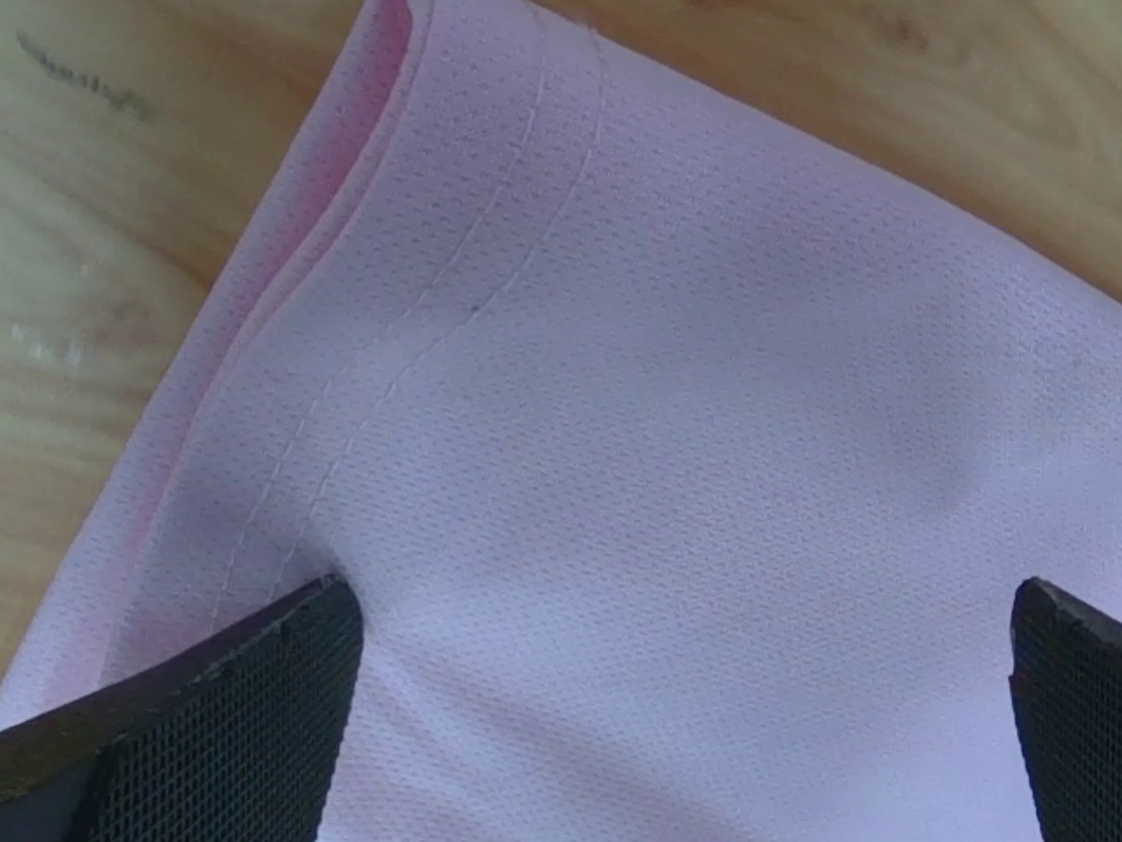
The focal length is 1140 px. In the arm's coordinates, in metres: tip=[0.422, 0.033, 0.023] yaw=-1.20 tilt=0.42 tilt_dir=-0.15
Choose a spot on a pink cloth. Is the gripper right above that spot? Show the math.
Pink cloth: pixel (681, 413)
Going straight down, the gripper lands at: (673, 579)
Offset right in the image ≈ 0.001 m
Offset up in the image ≈ 0.024 m
Image right, in the arm's axes = (cos(yaw), sin(yaw)) = (cos(-1.20), sin(-1.20)) = (0.362, -0.932)
Image up, in the arm's axes = (-sin(yaw), cos(yaw)) = (0.932, 0.362)
Move = offset right × image right + offset up × image up = 0.001 × (0.362, -0.932) + 0.024 × (0.932, 0.362) = (0.023, 0.008) m
New position = tip + move = (0.422, 0.033) + (0.023, 0.008) = (0.445, 0.041) m
Distance to move = √(0.023² + 0.008²) = 0.024 m
Lined up (within 0.02 m)? 0.024 ≥ 0.02, so no
